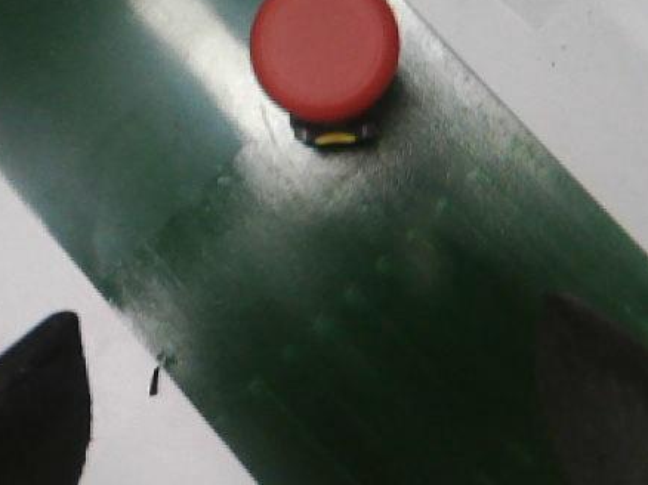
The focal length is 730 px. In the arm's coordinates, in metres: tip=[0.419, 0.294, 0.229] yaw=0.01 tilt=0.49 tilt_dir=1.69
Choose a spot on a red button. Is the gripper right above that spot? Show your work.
Red button: pixel (326, 34)
Where the gripper would land: (343, 306)
Error right in the picture ≈ -0.001 m
Error up in the picture ≈ 0.076 m
Picture right, in the arm's axes = (cos(yaw), sin(yaw)) = (cos(0.01), sin(0.01)) = (1.000, 0.010)
Picture up, in the arm's axes = (-sin(yaw), cos(yaw)) = (-0.010, 1.000)
Move = error right × picture right + error up × picture up = -0.001 × (1.000, 0.010) + 0.076 × (-0.010, 1.000) = (-0.002, 0.076) m
New position = tip + move = (0.419, 0.294) + (-0.002, 0.076) = (0.417, 0.370) m
Distance to move = √((-0.002)² + 0.076²) = 0.076 m
Lined up (within 0.02 m)? 0.076 ≥ 0.02, so no
